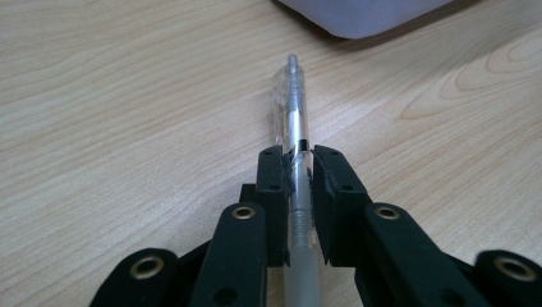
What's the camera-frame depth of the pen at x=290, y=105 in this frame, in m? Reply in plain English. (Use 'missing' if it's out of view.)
About 0.118 m from the camera.
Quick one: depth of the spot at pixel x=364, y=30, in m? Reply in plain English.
Close to 0.156 m.
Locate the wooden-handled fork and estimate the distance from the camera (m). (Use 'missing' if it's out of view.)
missing
